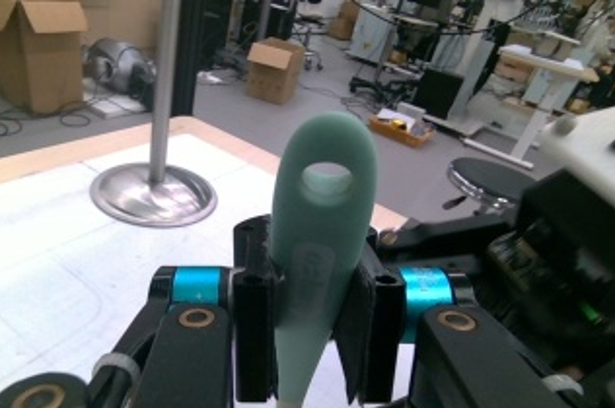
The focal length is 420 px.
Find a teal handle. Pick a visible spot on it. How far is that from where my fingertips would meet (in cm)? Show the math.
Where the fingertips would meet: pixel (296, 260), depth ~ 11.4 cm
Teal handle: pixel (322, 201), depth ~ 8.5 cm
Forward = object depth - fingertip depth = 8.5 - 11.4 = -2.9 cm
Right of the fingertips ~ 0.3 cm
Down from the fingertips ~ -1.4 cm
Straight-line distance = sqrt(forward**2 + right**2 + down**2) = sqrt((-2.9)**2 + 0.3**2 + (-1.4)**2) = 3.2 cm
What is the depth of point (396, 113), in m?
2.871
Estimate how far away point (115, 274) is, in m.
0.386
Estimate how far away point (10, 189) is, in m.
0.460
